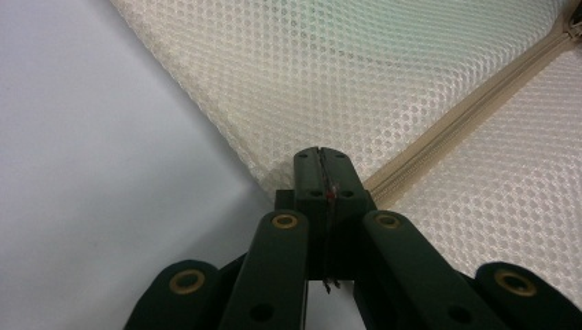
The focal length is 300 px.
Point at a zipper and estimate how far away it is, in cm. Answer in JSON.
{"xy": [390, 182], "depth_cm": 10.5}
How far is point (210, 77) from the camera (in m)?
0.13
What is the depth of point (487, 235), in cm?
10.2
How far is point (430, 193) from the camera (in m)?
0.11
